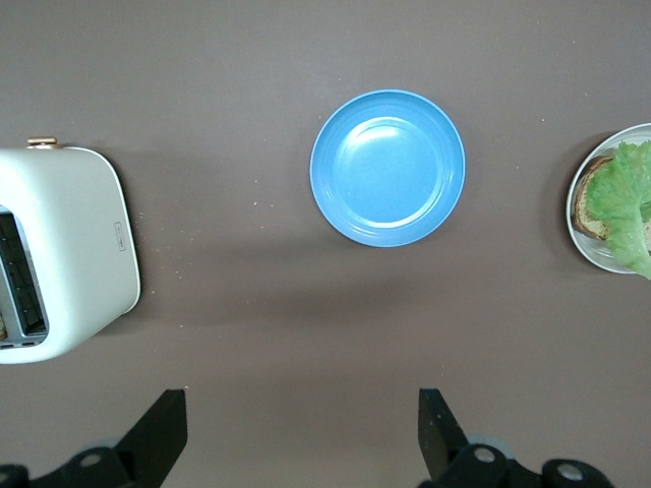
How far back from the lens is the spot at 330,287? 56.3 centimeters from the camera.
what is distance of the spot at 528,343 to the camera Around 58.2 centimeters.
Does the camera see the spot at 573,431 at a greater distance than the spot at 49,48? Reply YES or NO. YES
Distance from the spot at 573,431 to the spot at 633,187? Approximately 38.8 centimeters.
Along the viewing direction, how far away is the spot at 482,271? The camera is 55.7 centimeters from the spot at 482,271.
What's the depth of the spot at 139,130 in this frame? Estimated at 51.3 centimeters.
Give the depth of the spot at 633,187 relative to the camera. The camera is 48.5 centimeters from the spot at 633,187.
